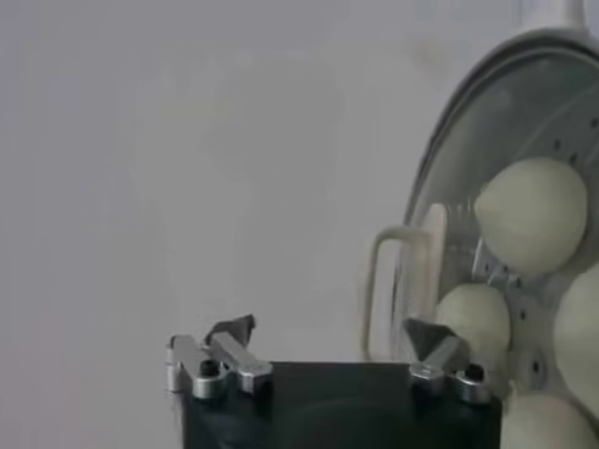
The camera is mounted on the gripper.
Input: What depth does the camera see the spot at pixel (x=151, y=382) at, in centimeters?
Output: The spot at pixel (x=151, y=382) sits about 55.2 centimeters away.
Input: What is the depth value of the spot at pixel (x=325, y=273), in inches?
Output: 22.3 inches, roughly.
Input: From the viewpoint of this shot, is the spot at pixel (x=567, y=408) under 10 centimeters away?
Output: no
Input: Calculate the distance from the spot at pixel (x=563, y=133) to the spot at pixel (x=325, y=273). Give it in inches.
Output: 14.4 inches or so.
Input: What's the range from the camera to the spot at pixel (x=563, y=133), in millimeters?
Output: I'd say 251 millimeters.
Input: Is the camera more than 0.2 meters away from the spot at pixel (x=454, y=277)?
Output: yes
